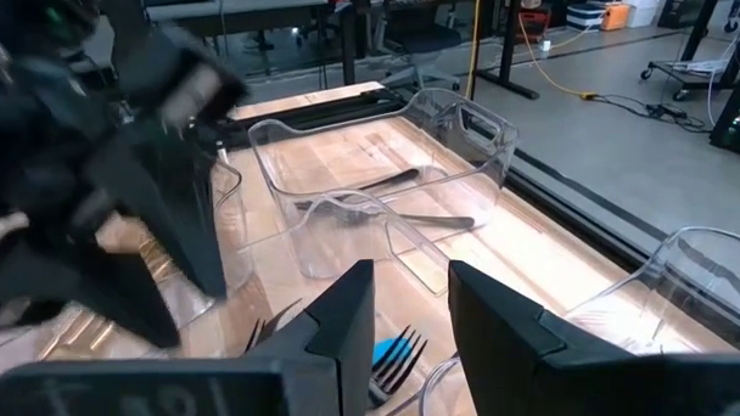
Looking at the point at (297, 114) and the point at (586, 260), what sits nearer the lens is the point at (586, 260).
Measured from the camera, the point at (362, 34) is 3.389 m away.
The camera is separated from the point at (457, 276) by 0.095 m.
Given the point at (655, 118) and the point at (194, 49), the farther one from the lens is the point at (655, 118).
From the viewpoint of this photo, the point at (371, 69) is 3.429 m away.
Measured point to point, the point at (297, 114) and the point at (457, 276) are 0.647 m apart.
The vector from the point at (194, 49) to the point at (371, 69) has a length of 3.451 m.
